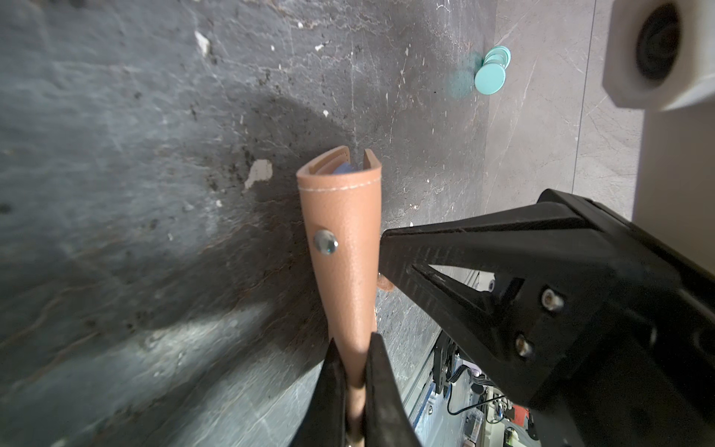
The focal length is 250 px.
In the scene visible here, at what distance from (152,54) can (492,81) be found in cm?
46.0

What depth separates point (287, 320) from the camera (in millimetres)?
110

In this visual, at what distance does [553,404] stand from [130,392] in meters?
0.134

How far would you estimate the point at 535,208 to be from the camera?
0.110 meters

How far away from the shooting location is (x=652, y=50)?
0.071 meters

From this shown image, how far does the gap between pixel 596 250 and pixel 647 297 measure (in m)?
0.017

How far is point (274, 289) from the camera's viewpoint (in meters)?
0.102

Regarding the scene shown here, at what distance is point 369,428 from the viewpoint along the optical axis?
0.198 ft

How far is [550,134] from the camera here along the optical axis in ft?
1.887

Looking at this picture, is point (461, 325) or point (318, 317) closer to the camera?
point (461, 325)

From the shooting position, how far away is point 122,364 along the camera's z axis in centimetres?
6.4

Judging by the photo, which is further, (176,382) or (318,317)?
(318,317)

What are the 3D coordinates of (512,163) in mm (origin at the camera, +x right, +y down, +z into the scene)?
(383, -111, 616)

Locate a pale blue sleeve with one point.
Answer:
(344, 170)

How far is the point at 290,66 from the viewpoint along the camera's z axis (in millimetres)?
100

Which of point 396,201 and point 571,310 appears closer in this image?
point 571,310

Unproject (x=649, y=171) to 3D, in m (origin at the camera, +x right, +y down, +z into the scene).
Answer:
(0.107, -0.014, 0.092)

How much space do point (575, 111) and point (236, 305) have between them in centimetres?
73.5
